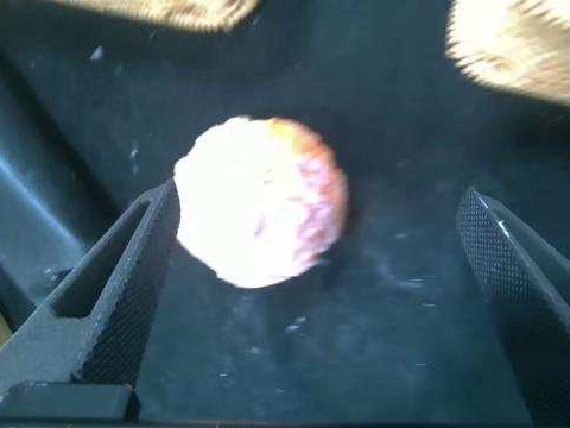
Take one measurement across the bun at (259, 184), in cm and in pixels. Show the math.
Actual size ≈ 6.8 cm
Edges: (256, 120), (266, 285)
Size in pixels = √((266 − 256)² + (285 − 120)²) = 165 px
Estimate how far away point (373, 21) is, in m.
0.184
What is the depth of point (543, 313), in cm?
8.6
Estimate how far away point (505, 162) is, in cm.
18.1
